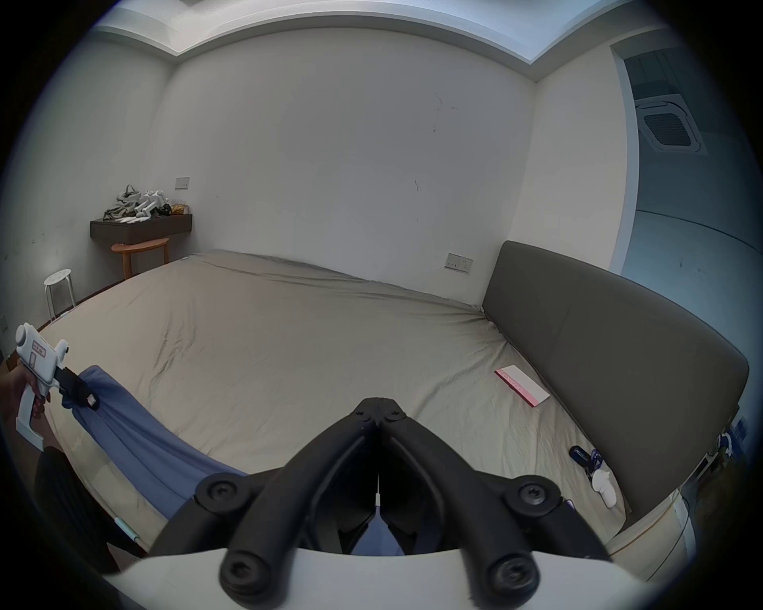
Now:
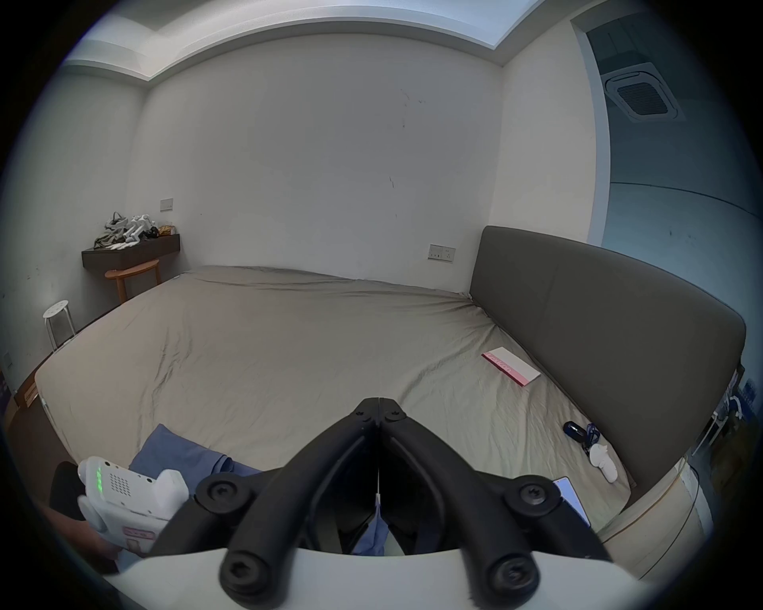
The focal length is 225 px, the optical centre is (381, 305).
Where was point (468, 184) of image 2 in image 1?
[492, 197]
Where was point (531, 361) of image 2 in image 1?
[541, 382]
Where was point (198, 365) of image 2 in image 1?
[202, 355]
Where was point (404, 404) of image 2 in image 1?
[420, 418]
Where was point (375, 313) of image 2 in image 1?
[390, 318]
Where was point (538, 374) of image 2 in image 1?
[547, 396]
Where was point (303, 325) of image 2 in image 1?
[316, 323]
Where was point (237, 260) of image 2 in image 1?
[249, 247]
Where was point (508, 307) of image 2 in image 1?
[522, 326]
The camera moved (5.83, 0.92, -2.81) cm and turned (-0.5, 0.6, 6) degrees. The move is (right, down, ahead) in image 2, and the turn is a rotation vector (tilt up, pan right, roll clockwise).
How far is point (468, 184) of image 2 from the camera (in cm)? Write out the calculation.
Match in image 1: (492, 197)
Lens distortion: too large to triangulate
Estimated depth ~ 126.7 cm
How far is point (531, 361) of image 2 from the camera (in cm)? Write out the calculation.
Match in image 1: (541, 382)
Lens distortion: too large to triangulate
Estimated depth ~ 77.5 cm
